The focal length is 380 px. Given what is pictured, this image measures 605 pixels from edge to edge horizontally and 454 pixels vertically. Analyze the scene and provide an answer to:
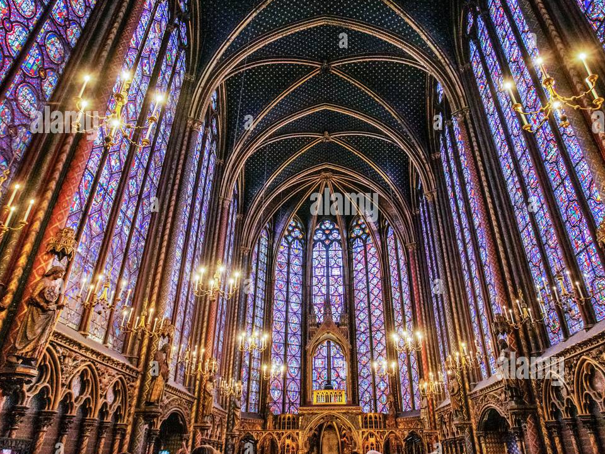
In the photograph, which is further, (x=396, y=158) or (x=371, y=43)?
(x=396, y=158)

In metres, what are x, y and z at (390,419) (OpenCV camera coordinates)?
(5.31, 11.49, 22.19)

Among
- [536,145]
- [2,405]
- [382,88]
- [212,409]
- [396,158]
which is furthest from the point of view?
[396,158]

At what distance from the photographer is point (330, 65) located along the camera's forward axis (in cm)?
2077

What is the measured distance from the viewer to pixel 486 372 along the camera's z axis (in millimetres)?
14018

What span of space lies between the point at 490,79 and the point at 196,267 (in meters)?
14.8

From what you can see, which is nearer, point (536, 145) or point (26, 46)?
point (26, 46)

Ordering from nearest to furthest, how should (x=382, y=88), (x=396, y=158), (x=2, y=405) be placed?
(x=2, y=405)
(x=382, y=88)
(x=396, y=158)

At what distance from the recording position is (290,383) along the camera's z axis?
2654cm

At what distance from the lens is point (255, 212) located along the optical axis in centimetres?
2777

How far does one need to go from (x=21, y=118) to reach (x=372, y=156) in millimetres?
21465

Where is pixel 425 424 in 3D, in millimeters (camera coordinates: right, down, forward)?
(6554, 10433, 19418)

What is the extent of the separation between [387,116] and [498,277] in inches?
527

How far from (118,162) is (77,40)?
127 inches

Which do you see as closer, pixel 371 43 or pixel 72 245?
pixel 72 245

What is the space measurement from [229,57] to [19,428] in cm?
1557

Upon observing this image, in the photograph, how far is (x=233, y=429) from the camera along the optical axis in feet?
65.9

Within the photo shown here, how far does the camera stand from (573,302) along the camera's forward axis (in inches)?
354

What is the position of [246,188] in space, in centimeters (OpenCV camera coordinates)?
(-379, -266, 2762)

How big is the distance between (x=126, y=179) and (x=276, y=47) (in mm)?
11624

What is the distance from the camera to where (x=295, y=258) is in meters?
31.8

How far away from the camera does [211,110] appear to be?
2032cm

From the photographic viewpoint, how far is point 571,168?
29.2 ft
